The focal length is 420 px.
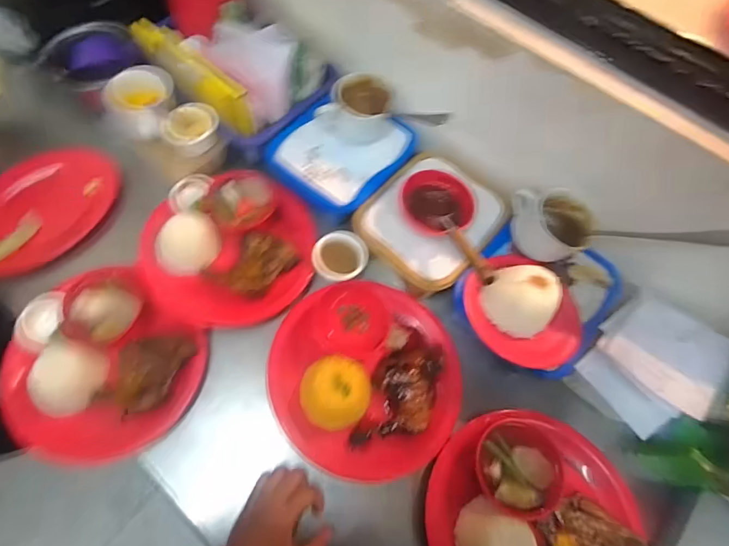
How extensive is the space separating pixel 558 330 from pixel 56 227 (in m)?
0.71

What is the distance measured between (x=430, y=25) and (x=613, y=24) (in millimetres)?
200

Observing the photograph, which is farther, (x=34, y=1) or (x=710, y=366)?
(x=34, y=1)

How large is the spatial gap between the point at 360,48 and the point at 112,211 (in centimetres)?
45.9

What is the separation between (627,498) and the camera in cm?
55.2

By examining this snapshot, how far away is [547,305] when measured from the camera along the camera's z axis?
53.0cm

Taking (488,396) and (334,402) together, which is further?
(488,396)

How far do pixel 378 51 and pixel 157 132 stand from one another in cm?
34.1

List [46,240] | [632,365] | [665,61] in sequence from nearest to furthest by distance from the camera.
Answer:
[665,61] < [632,365] < [46,240]

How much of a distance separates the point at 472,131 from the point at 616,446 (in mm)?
456

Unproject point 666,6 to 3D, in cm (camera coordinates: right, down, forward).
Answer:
(37.6, -33.8, 55.7)

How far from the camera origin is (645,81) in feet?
1.48

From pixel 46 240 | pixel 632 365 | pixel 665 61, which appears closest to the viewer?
pixel 665 61

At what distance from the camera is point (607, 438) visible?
59.3 cm

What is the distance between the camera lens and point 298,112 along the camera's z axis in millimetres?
626

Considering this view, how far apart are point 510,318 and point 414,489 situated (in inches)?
9.31

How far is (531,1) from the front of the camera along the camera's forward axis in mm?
497

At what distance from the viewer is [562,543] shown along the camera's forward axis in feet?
1.70

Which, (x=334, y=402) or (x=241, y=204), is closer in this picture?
(x=334, y=402)

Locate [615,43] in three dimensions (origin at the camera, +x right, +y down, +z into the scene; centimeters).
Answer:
(26.1, -24.3, 46.1)

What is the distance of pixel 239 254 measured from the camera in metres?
0.58

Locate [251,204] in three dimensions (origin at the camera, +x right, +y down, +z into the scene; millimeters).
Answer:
(-170, -102, 598)

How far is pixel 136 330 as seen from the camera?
20.80 inches
